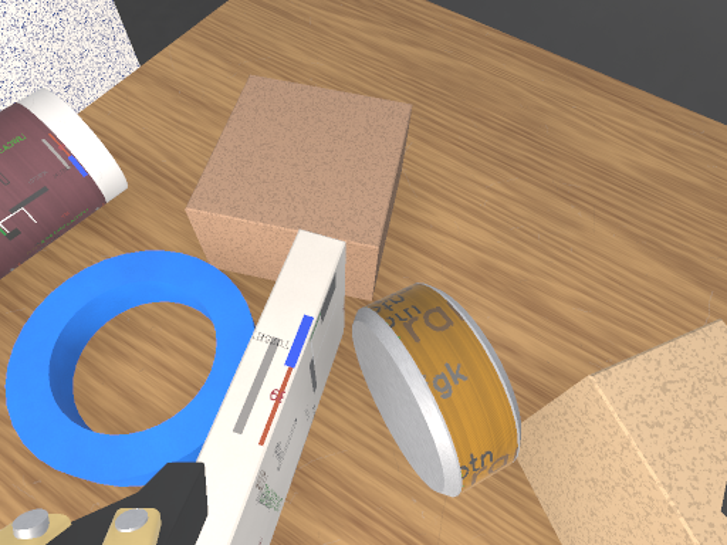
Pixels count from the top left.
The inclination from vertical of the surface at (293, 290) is 90 deg.
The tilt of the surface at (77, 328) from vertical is 0 deg.
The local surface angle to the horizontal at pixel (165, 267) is 0 deg.
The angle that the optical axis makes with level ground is 61 deg.
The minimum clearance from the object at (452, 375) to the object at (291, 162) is 2 centimeters.
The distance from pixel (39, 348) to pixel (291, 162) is 15 centimeters.
